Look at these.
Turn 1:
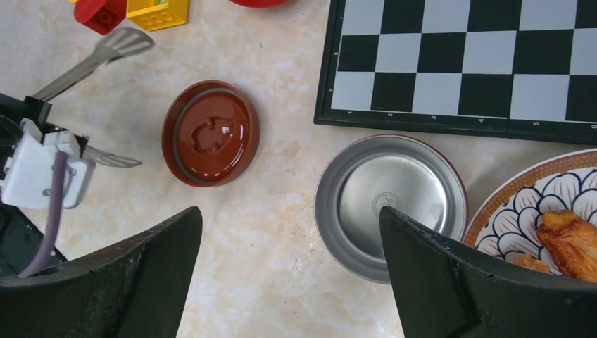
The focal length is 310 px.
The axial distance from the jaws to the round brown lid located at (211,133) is 17.2 centimeters.
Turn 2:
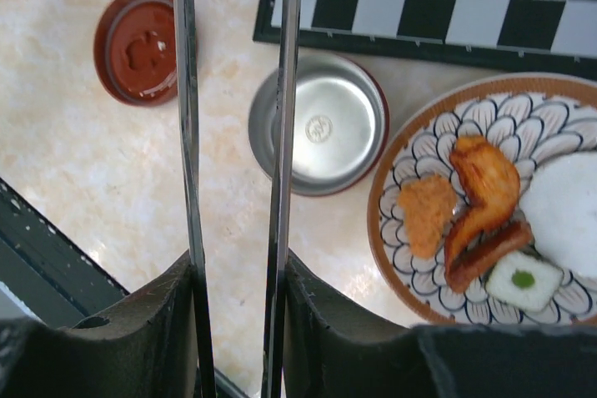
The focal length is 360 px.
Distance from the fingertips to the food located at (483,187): 22.6 centimeters.
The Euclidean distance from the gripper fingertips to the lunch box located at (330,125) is 21.6 centimeters.
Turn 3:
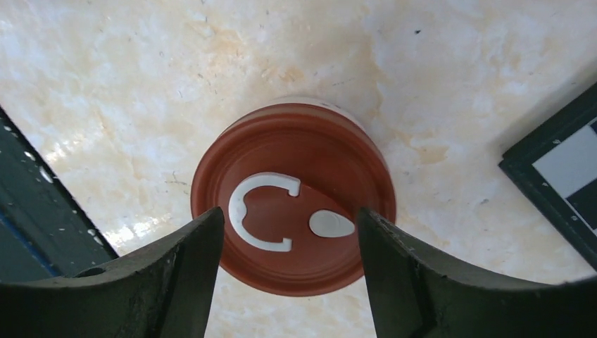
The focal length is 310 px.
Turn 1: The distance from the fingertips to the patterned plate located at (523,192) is 18.7 centimeters.
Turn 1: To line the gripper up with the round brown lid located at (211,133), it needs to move 9.4 centimeters left.
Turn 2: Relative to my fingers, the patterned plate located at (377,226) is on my right.
